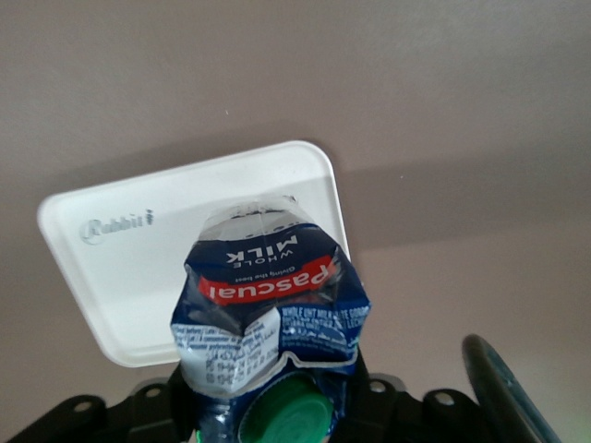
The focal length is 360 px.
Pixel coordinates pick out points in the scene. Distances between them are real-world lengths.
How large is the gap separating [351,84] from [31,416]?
595 mm

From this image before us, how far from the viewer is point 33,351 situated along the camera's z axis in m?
0.444

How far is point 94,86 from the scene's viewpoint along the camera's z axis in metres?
0.324

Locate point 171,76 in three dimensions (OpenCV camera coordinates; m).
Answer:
(-0.113, -0.131, 0.316)

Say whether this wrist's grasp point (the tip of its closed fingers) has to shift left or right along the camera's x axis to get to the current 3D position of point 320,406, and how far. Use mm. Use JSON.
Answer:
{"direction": "right", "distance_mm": 18}

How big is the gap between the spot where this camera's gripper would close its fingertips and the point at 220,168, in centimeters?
21.8

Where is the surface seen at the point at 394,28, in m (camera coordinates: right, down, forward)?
(0.080, -0.161, 0.293)

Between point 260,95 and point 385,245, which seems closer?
point 260,95

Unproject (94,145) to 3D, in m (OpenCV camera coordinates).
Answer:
(-0.197, -0.075, 0.343)

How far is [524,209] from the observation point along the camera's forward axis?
0.342 m

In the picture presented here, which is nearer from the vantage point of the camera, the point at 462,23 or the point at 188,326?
the point at 188,326

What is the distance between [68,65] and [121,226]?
156 millimetres

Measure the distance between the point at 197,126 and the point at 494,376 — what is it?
30.6cm

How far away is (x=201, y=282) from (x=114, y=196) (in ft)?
0.904

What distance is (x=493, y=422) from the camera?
89 mm

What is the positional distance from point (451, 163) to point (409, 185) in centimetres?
4.2

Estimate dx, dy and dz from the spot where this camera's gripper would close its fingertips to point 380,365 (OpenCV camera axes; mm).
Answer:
(109, 108, 256)

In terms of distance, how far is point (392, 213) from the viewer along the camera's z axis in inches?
13.81

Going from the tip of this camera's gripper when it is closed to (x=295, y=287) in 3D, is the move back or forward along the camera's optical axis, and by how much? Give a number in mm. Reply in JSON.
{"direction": "back", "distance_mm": 39}

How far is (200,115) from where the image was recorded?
1.071ft

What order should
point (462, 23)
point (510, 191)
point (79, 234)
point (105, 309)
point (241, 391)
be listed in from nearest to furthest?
point (241, 391) < point (462, 23) < point (510, 191) < point (79, 234) < point (105, 309)

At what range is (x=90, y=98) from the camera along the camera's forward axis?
1.075 ft

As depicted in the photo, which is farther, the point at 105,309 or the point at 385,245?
the point at 105,309

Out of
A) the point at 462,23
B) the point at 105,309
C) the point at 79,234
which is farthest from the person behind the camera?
the point at 105,309

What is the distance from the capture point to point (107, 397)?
46.6 centimetres

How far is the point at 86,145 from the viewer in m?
0.344

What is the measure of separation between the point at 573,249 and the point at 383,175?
0.684 feet
